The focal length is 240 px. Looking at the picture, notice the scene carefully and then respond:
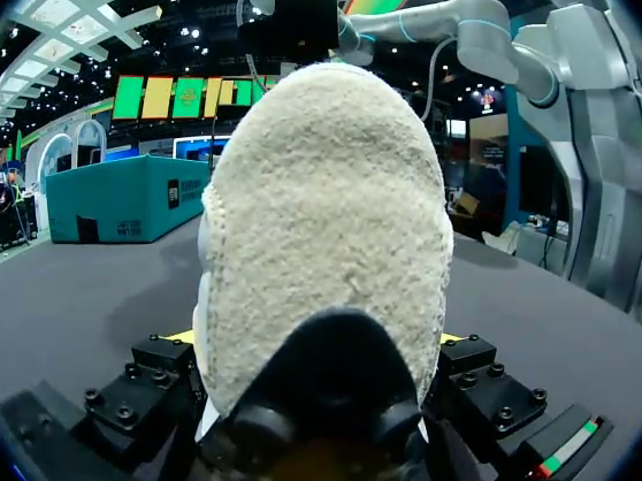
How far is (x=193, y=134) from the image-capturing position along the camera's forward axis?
178.86 inches

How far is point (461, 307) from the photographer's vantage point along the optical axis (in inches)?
7.18

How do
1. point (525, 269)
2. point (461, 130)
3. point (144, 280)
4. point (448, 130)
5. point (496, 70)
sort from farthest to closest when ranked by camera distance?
point (461, 130) > point (448, 130) > point (496, 70) > point (525, 269) > point (144, 280)

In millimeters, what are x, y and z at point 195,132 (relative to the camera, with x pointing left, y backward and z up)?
(2829, -4548, 2401)

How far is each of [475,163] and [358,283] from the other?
16.042ft

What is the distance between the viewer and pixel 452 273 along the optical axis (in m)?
0.265

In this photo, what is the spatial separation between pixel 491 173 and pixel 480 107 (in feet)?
4.469

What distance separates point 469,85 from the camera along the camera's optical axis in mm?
3421

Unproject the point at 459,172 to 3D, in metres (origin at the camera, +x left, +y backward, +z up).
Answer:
(-2.735, -4.122, 1.355)

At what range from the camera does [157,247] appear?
0.305m

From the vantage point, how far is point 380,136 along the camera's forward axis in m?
0.056

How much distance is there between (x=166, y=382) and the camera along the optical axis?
51 mm

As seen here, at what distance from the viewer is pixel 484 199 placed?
3.512 metres

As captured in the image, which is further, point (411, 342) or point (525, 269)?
point (525, 269)

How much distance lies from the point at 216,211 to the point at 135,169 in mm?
366

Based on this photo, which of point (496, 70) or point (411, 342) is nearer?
point (411, 342)

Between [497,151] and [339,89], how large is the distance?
4614mm

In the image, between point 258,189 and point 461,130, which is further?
point 461,130

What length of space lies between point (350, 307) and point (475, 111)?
522.0 cm

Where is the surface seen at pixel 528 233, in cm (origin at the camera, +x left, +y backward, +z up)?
(-96.4, -82.6, 3.4)

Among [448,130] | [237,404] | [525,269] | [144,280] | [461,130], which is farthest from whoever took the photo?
[461,130]

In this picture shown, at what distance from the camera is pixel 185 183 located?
0.469 m

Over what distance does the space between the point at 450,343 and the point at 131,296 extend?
9.49 inches
